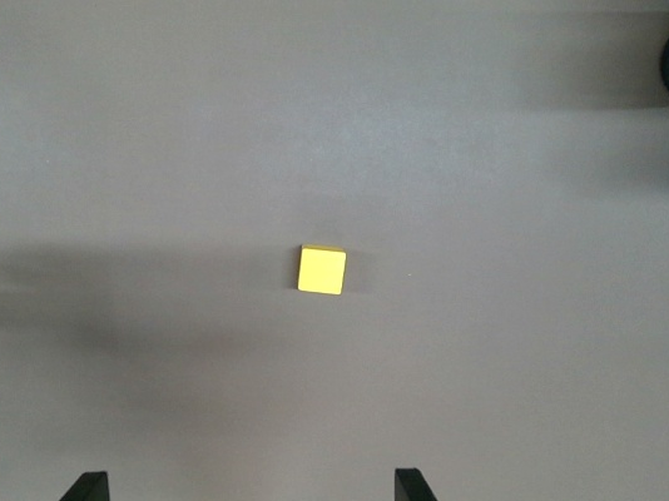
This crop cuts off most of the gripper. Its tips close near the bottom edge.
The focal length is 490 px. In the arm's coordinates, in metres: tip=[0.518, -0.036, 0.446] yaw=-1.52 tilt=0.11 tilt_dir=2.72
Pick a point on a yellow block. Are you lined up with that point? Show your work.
Yellow block: pixel (322, 268)
Spot straight below the gripper: (290, 274)
Gap right in the picture ≈ 0.038 m
Gap up in the picture ≈ 0.013 m
Picture right, in the arm's axes = (cos(yaw), sin(yaw)) = (cos(-1.52), sin(-1.52)) = (0.051, -0.999)
Picture up, in the arm's axes = (-sin(yaw), cos(yaw)) = (0.999, 0.051)
Move = gap right × picture right + gap up × picture up = 0.038 × (0.051, -0.999) + 0.013 × (0.999, 0.051) = (0.015, -0.037) m
Goal = tip + move = (0.518, -0.036) + (0.015, -0.037) = (0.533, -0.073) m
Length of the move = √(0.015² + (-0.037)²) = 0.040 m
Lined up (within 0.02 m)? 0.040 ≥ 0.02, so no
